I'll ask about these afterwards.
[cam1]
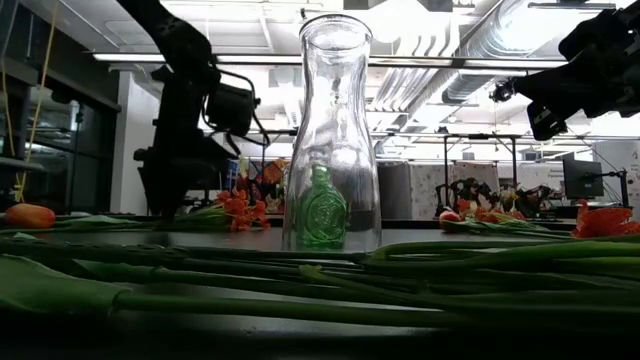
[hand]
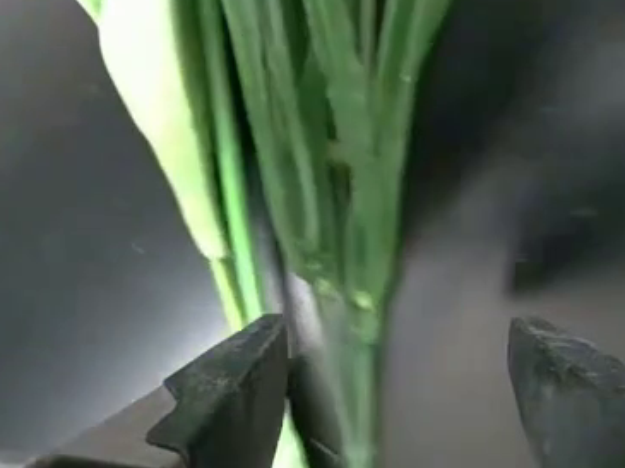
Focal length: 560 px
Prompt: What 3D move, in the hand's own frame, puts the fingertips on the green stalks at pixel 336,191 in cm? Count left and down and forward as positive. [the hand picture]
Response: 1.4, -2.7, 1.5

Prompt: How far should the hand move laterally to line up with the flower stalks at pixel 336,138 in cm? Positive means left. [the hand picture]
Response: 1.4

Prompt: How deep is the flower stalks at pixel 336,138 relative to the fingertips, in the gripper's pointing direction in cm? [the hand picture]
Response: 1.4

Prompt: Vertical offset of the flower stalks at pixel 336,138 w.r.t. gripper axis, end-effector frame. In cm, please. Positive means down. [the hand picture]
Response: -3.8

